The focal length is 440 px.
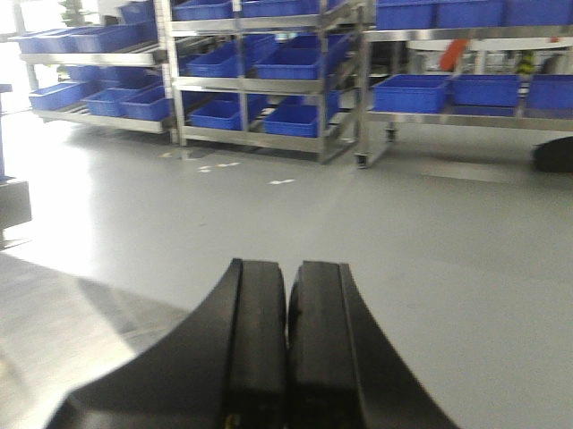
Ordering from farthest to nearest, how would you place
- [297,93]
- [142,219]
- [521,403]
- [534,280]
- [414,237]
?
[297,93] → [142,219] → [414,237] → [534,280] → [521,403]

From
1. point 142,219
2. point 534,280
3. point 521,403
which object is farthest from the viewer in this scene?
point 142,219

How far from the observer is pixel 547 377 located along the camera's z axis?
4.209 feet

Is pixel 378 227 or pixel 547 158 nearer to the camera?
pixel 378 227

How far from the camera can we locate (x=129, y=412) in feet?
0.201

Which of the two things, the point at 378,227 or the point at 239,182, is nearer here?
the point at 378,227

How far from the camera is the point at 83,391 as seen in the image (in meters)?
0.070

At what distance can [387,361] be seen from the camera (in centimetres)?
8.1

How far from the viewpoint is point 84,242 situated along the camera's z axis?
223.3 centimetres

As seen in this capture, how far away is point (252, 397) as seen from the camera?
7.5 centimetres

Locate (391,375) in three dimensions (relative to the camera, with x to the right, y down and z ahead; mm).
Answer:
(20, 31, 77)

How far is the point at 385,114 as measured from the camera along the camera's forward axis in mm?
2773

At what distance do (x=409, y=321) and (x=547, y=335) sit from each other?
1.383ft

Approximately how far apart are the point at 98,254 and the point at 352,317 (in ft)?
7.237

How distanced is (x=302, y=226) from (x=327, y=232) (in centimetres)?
13.9

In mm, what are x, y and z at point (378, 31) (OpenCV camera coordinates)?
(588, -962, 2605)

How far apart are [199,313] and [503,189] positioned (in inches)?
105.06

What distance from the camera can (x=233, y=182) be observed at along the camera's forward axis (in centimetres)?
282.7

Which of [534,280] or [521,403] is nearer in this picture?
[521,403]

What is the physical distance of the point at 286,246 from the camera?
206.1 cm

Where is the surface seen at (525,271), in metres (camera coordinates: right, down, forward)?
(0.969, 0.295, 1.754)

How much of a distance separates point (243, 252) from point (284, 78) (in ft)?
4.903

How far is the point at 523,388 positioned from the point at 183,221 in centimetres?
169.0
